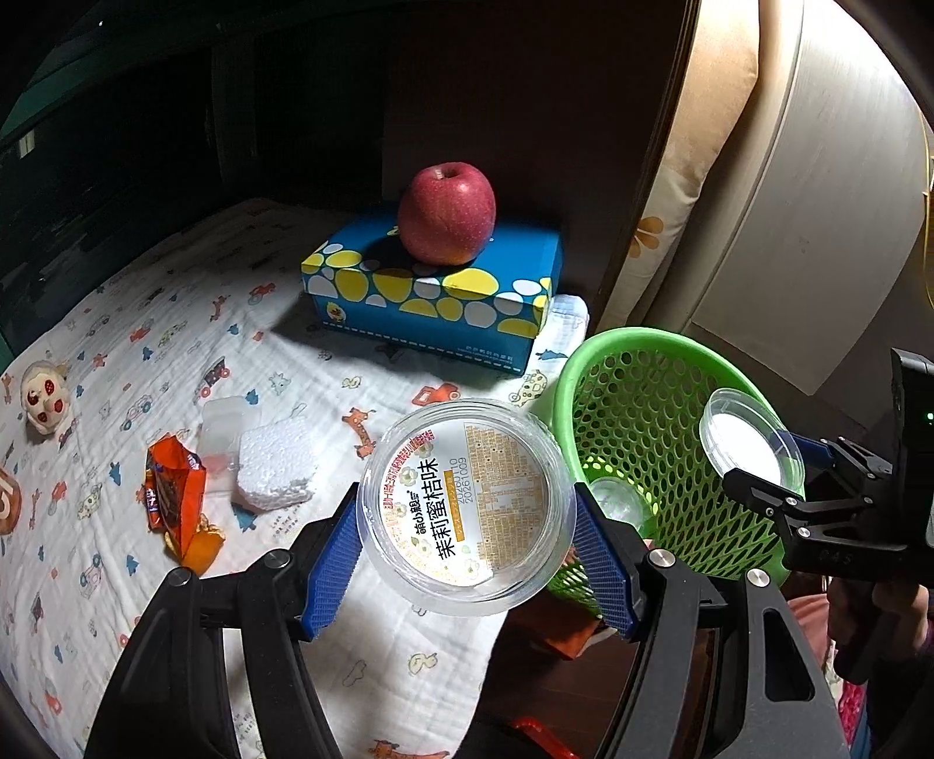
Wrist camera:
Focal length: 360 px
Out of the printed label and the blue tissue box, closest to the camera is the printed label.
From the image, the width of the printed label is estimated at 53 mm.
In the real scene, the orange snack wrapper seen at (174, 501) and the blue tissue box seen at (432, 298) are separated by 253 mm, point to point.
